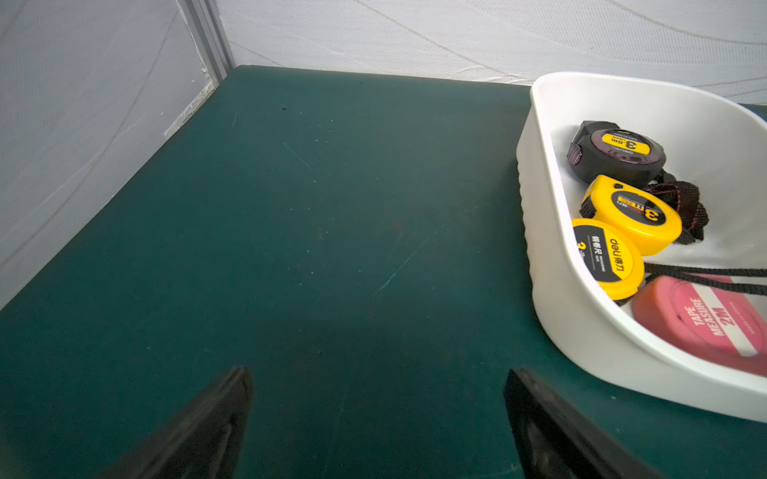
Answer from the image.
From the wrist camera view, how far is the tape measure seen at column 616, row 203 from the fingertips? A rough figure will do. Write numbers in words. Twenty-two centimetres.
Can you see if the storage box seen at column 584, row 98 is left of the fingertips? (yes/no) No.
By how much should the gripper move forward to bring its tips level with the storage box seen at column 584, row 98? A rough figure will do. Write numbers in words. Twenty-one centimetres.
